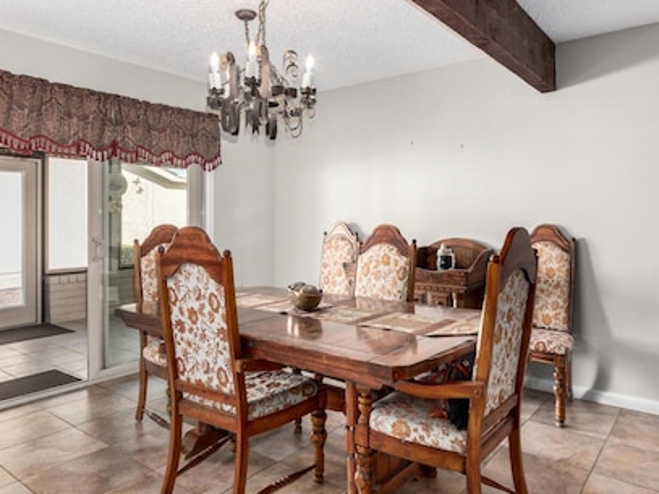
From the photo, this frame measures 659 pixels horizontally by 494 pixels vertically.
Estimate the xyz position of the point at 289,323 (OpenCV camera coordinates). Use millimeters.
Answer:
(-179, 341, 2328)

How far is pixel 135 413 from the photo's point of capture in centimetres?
321

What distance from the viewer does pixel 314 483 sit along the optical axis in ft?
7.65

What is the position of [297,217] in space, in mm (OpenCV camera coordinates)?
(-305, -287, 4933)

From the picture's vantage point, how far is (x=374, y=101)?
4.34 meters

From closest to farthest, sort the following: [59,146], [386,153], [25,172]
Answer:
[59,146]
[386,153]
[25,172]

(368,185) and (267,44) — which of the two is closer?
(267,44)

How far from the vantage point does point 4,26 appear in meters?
3.20

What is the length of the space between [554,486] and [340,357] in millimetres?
1266

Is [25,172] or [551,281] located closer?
[551,281]

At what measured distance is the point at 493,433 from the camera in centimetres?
183

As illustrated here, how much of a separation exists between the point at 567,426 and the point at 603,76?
2.17m

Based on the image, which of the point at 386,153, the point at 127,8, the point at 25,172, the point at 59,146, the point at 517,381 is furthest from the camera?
the point at 25,172

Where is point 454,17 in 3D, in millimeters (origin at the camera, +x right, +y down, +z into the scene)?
(536, -986, 2130)

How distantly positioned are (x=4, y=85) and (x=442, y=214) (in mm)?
3064

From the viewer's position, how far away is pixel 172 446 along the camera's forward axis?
2.17 m

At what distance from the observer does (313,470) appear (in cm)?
242

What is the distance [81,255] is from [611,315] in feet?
18.2

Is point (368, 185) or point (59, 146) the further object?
point (368, 185)

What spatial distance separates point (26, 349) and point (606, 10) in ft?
17.4

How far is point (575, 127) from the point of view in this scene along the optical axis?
3.30 m

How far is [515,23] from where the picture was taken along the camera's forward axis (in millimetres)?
2707

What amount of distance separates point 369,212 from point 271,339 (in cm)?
251
